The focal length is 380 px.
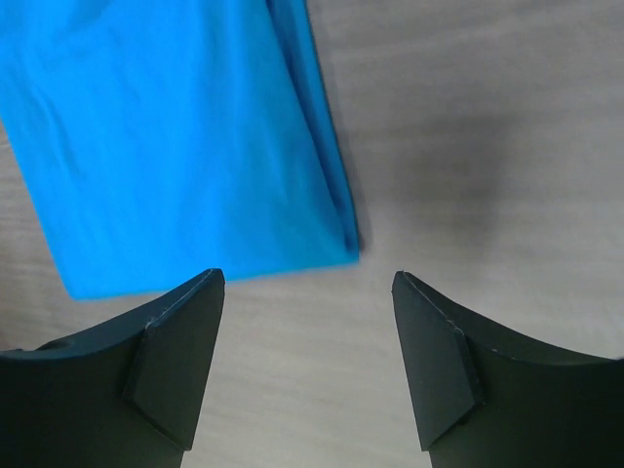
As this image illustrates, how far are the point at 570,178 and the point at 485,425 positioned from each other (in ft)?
0.366

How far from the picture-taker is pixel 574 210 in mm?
144

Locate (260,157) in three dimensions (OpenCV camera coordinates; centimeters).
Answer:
(-2.4, -3.4, 17.3)

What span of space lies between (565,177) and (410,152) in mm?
59

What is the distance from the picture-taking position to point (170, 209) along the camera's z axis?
0.683ft

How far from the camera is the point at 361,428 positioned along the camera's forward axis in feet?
0.731

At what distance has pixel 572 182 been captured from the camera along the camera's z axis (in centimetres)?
14.2

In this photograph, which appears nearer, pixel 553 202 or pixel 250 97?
pixel 553 202

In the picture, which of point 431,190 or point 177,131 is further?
point 177,131

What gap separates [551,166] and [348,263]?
0.314ft

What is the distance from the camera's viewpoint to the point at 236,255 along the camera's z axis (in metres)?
0.197

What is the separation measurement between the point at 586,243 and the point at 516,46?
79 millimetres

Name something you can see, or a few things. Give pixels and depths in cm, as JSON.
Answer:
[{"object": "turquoise t-shirt", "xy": [175, 146], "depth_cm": 19.3}]

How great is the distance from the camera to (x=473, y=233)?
0.163 metres

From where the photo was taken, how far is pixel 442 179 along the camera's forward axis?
0.163 m

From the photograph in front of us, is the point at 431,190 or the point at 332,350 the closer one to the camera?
the point at 431,190

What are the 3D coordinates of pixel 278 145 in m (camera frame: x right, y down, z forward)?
(-0.016, -0.039, 0.171)

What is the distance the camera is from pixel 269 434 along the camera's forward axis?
26.3cm
